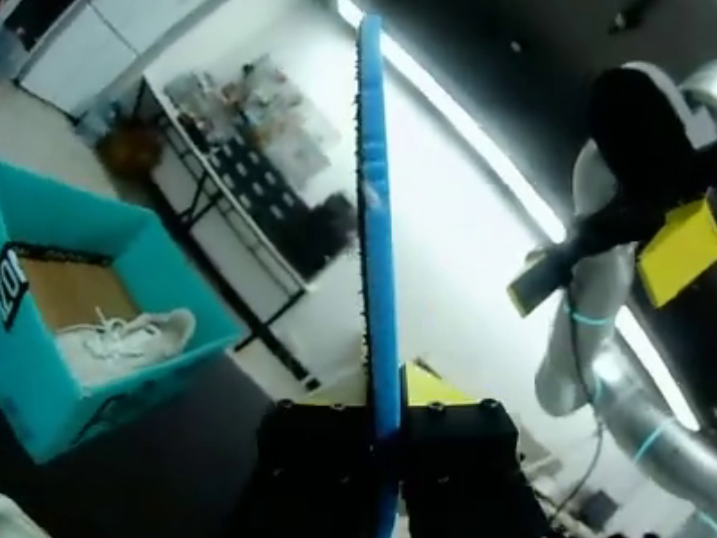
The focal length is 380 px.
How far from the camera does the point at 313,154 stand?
9.069 ft

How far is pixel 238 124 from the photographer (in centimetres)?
304.2

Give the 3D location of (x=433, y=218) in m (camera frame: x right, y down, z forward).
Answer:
(0.627, -0.415, 3.096)

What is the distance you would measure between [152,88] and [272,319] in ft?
7.450

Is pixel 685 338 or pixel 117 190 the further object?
pixel 685 338

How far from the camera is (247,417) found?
718 millimetres

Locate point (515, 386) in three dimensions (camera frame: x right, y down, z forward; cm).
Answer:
(139.0, 110.7, 310.4)

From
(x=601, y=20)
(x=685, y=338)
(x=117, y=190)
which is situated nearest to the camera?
(x=601, y=20)

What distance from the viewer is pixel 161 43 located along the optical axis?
8.097ft

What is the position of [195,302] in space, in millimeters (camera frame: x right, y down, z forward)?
(-288, 66, 625)

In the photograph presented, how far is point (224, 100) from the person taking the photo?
9.940 ft

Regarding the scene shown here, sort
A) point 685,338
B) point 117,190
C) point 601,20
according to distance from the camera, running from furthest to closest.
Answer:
point 685,338
point 117,190
point 601,20

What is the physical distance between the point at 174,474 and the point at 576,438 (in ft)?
12.912

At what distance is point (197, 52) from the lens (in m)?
2.817

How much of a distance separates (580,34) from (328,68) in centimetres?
223.4

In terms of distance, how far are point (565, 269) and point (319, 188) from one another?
2866mm

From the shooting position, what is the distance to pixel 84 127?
2.360 meters

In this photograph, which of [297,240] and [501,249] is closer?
[297,240]

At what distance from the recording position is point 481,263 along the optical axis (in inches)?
121.65

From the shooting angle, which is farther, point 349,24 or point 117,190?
point 349,24

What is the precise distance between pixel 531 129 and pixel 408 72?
1.155 m

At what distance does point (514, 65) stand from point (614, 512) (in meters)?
4.979

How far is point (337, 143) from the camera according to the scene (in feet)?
10.252
